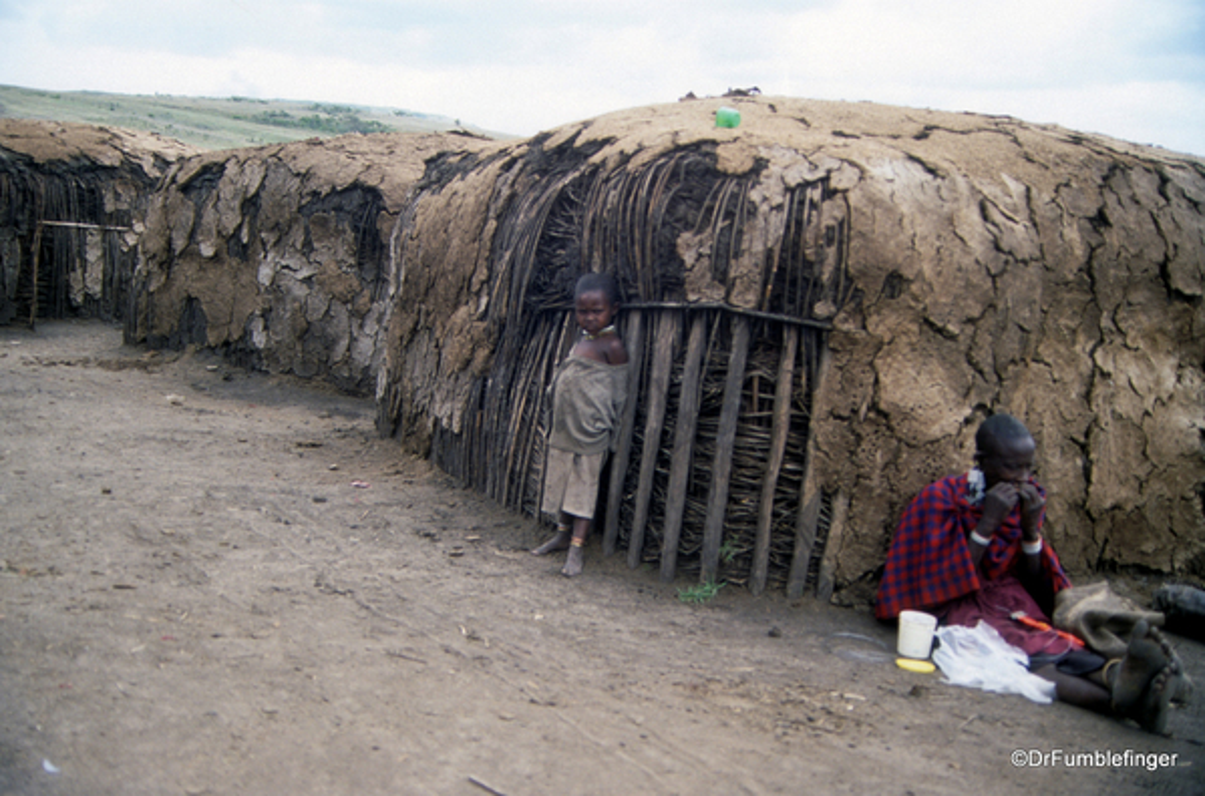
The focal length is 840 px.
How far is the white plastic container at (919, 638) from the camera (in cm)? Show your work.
Opposite edges: (916, 610), (916, 659)
Physical span ≈ 20.1 cm
Apparent span = 659 − 610 = 49 px
Distance from the camera = focal length × physical span / apparent span = 840 × 20.1 / 49 = 344.6 cm
